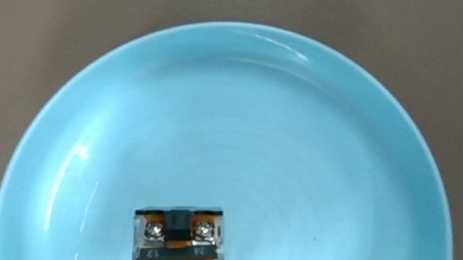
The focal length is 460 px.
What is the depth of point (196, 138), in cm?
19.5
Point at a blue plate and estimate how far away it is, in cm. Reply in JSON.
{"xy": [243, 118], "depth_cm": 19.6}
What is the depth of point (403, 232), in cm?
19.9
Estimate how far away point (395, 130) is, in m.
0.190
